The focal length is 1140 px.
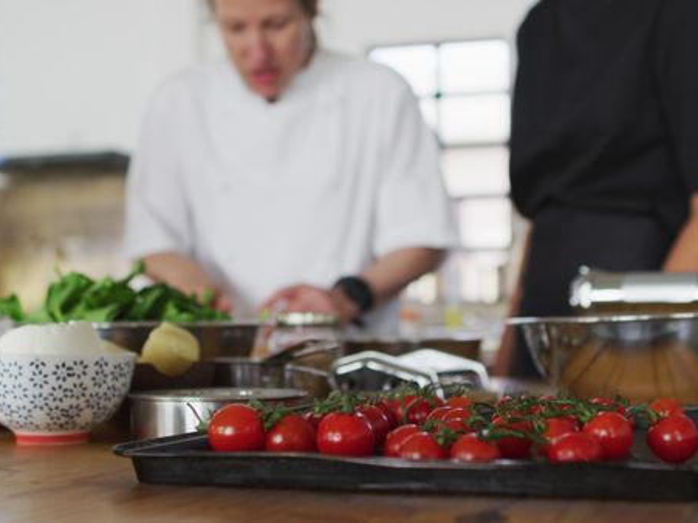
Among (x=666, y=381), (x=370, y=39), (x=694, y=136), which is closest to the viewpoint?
(x=666, y=381)

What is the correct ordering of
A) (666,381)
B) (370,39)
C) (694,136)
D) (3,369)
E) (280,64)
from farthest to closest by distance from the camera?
(370,39)
(280,64)
(694,136)
(666,381)
(3,369)

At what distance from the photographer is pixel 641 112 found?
174 cm

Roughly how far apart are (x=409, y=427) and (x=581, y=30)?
1.30 m

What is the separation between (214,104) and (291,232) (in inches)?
12.1

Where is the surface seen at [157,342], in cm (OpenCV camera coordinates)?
(-19, 8, 111)

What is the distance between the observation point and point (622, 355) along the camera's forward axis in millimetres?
1148

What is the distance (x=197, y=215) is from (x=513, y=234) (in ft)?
14.5

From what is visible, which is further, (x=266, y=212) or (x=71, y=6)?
(x=71, y=6)

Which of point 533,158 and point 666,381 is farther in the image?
point 533,158

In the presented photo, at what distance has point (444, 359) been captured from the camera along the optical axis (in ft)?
4.26

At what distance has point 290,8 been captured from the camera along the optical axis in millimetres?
2029

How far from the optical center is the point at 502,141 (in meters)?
6.67

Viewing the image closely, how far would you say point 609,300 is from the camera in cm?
130

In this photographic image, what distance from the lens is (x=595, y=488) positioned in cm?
59

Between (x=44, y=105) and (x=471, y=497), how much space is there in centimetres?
697

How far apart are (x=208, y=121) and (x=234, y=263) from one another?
299 mm

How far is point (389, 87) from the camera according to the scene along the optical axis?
7.37 ft

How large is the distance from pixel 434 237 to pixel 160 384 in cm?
112

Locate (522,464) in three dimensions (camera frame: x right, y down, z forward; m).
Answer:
(0.09, 0.11, 0.59)

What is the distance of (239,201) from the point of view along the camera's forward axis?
2237mm

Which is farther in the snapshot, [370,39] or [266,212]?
[370,39]

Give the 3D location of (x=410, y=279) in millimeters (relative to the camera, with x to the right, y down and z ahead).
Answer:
(117, 33, 2151)
